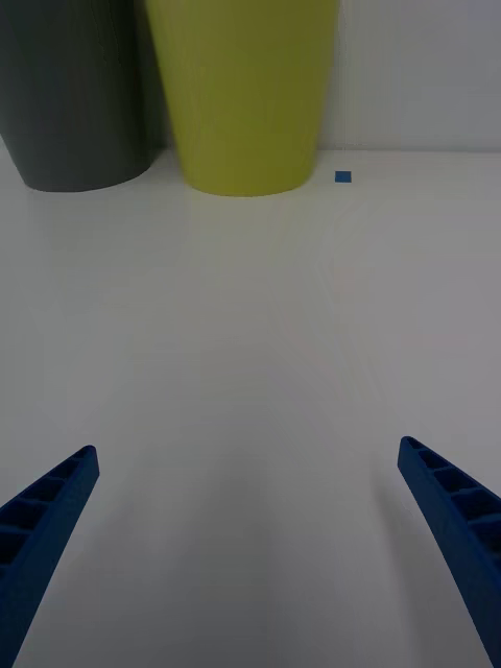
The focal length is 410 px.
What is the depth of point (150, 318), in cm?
27.8
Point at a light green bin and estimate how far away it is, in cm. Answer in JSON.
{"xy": [245, 94], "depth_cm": 37.2}
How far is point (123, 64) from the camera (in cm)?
42.3
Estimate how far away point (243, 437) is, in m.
0.202
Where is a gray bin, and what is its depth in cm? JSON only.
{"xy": [72, 94], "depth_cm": 40.3}
